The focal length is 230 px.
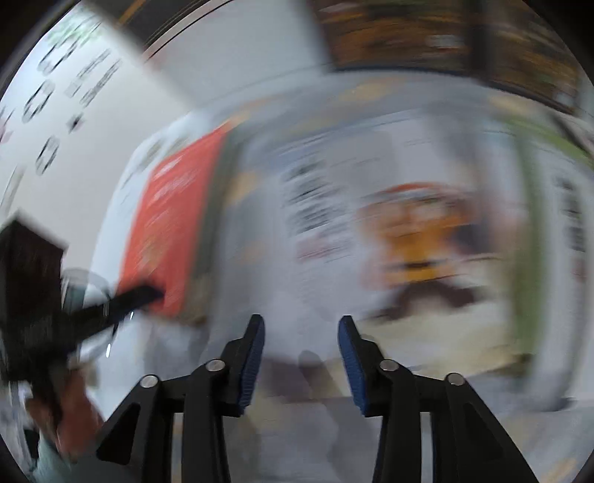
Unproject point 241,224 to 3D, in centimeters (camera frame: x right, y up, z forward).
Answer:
(-5.0, 3.2, 19.9)

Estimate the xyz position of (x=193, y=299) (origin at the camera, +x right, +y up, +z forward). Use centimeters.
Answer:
(-9.3, -3.4, 18.5)

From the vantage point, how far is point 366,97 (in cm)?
20.0

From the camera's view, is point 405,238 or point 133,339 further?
point 133,339

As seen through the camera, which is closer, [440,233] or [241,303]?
[440,233]

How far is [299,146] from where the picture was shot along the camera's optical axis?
0.207 meters

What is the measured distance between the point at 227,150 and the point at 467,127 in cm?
25.9

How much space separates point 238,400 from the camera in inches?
2.48

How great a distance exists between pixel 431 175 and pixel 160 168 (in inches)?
13.52

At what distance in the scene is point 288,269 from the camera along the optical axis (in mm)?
170

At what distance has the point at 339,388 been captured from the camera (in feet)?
0.435

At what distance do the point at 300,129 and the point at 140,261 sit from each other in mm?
236

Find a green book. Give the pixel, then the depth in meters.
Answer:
[213,222], 0.211 meters

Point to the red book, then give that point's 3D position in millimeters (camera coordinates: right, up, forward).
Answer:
(171,230), at (-131, 31, 209)

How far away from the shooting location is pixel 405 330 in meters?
0.128

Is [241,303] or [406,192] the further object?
[241,303]

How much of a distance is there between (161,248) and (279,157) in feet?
0.502

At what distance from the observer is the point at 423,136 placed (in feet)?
0.523

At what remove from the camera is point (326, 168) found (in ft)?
0.607
